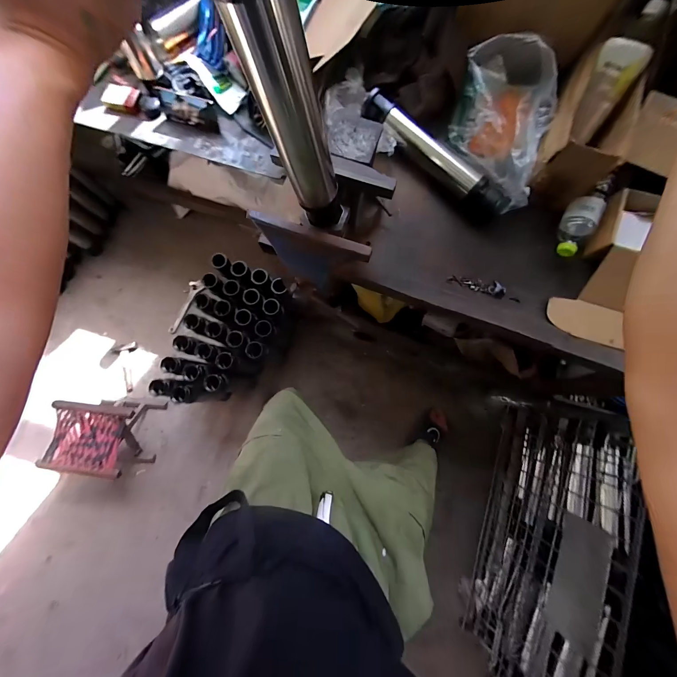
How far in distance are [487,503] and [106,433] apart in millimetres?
1419

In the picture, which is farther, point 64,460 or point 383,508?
point 64,460

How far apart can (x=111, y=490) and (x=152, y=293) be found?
0.884 metres

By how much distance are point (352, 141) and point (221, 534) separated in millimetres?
674

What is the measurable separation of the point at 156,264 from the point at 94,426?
0.769 metres

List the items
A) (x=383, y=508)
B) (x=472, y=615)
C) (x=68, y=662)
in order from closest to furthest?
1. (x=383, y=508)
2. (x=472, y=615)
3. (x=68, y=662)

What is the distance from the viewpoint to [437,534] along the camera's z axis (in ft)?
3.983

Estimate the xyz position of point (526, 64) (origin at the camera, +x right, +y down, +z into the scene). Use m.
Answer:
(0.388, -0.566, 0.610)

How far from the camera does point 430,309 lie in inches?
47.80

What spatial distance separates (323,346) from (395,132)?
887mm

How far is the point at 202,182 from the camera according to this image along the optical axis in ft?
3.933

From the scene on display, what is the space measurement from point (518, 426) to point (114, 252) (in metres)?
1.937

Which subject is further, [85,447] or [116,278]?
[116,278]

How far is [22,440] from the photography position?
4.062 ft

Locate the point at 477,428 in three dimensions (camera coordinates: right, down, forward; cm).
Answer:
(55.4, 35.9, 117.8)

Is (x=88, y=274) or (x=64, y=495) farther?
(x=88, y=274)

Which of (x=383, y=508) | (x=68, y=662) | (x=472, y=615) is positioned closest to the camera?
(x=383, y=508)

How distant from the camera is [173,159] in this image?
46.67 inches

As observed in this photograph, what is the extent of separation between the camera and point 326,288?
129.9 cm

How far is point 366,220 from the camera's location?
0.613 m

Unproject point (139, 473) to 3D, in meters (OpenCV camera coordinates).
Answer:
(-0.865, 0.587, 1.290)

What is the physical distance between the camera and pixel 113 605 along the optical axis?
1289 mm

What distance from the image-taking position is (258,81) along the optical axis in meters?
0.279
